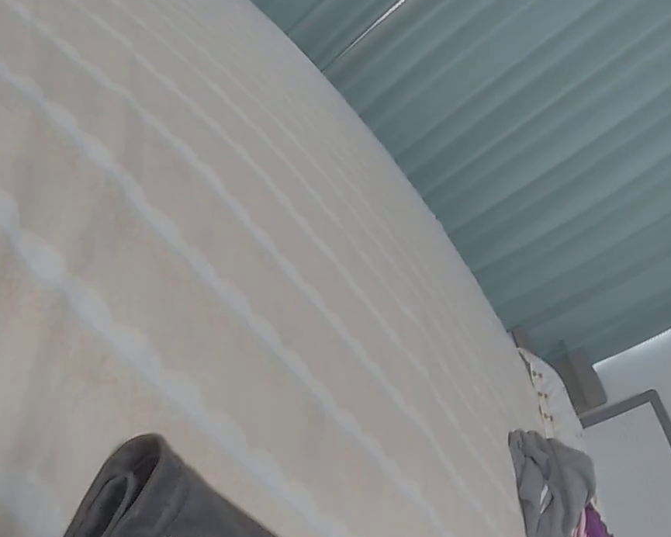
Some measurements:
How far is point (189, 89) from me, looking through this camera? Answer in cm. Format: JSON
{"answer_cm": 34.6}
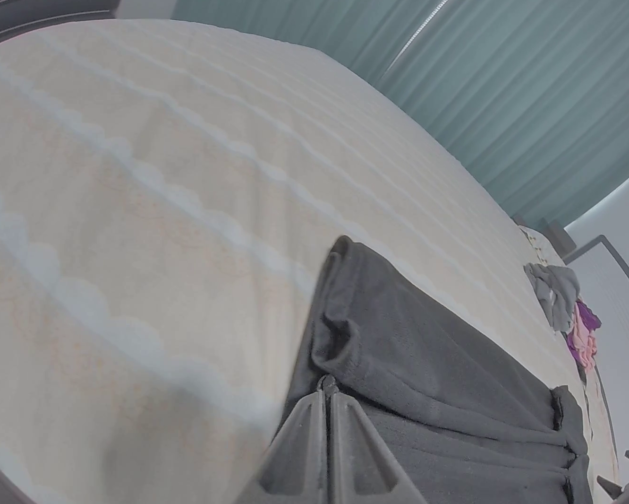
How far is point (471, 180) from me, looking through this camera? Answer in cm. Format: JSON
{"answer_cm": 92.2}
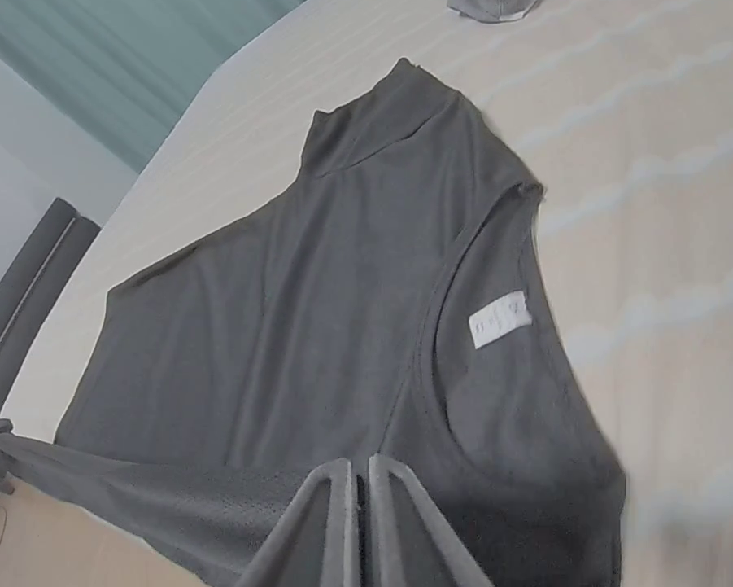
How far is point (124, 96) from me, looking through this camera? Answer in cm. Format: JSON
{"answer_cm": 192.4}
